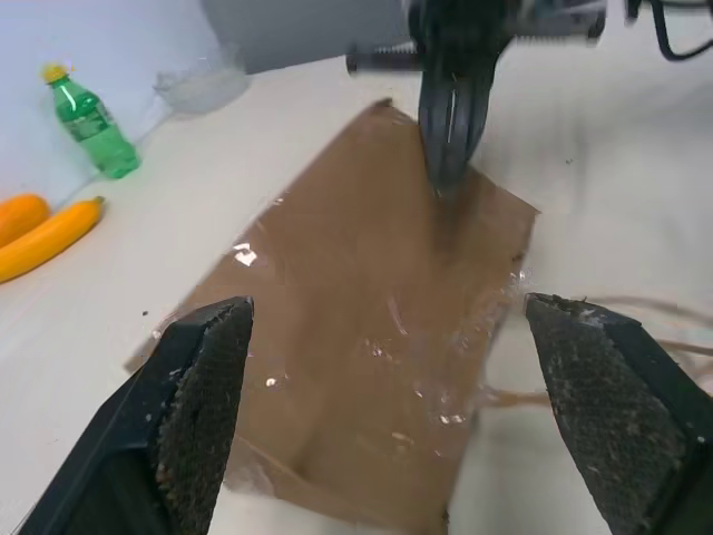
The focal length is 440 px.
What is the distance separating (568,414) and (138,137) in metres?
0.831

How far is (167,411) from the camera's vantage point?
6.1cm

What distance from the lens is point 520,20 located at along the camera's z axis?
19.0cm

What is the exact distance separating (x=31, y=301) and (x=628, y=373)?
22.27 inches

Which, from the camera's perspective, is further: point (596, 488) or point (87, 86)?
point (87, 86)

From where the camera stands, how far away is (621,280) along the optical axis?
0.815 feet

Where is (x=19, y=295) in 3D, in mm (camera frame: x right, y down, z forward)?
(-383, 27, 491)

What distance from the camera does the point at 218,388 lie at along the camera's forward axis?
7.9 centimetres

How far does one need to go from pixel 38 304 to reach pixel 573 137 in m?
0.547

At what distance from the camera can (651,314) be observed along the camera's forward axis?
0.230 metres

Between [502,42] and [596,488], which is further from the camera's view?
[502,42]

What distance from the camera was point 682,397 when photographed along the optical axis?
6.1 cm

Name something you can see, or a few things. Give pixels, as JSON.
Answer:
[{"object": "cord handles", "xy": [684, 347]}]

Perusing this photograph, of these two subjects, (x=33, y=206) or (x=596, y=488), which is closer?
(x=596, y=488)

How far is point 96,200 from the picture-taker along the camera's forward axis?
22.77 inches

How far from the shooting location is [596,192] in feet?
0.998

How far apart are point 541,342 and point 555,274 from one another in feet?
0.599

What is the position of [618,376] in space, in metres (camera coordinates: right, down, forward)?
(0.042, 0.017, 0.069)
